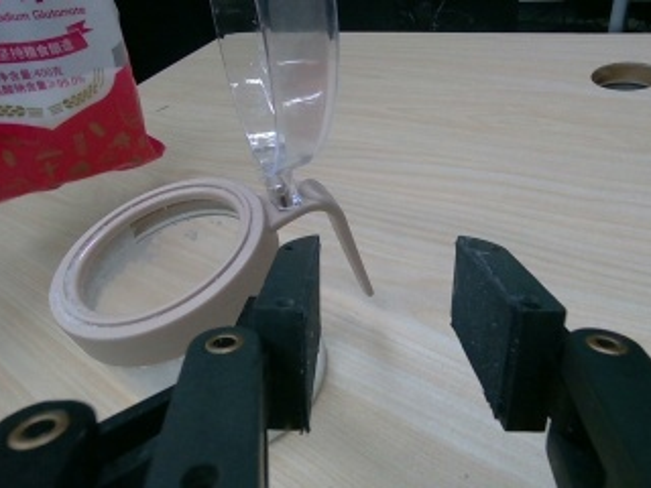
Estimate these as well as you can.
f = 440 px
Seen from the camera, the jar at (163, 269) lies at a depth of 17.4 centimeters.
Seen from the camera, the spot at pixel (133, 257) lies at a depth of 18.3 centimeters.
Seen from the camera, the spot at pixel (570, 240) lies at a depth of 23.3 centimeters.
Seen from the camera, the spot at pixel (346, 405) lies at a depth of 19.8 centimeters.
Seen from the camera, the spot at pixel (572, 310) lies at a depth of 20.3 centimeters.
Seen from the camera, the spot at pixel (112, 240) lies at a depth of 18.0 centimeters.
